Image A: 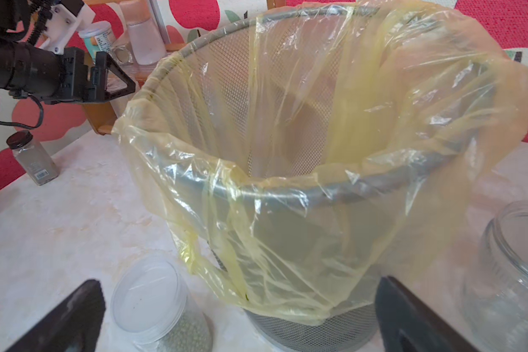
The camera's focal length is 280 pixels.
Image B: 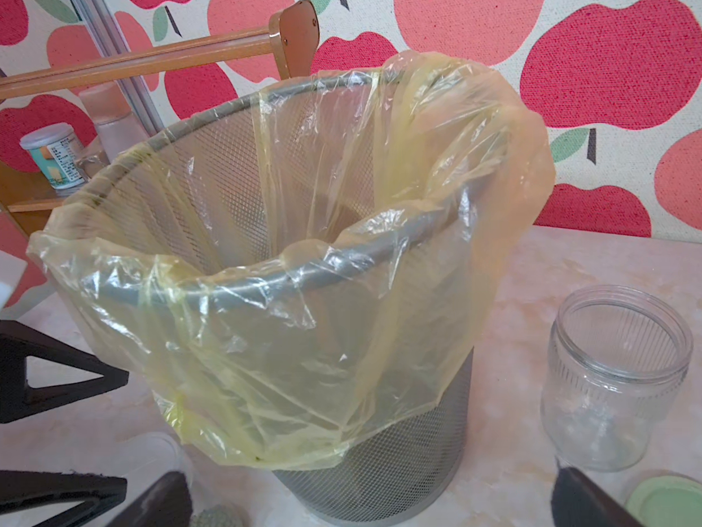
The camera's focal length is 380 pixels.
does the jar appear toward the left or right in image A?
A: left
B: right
A

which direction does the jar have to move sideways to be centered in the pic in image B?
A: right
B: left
B

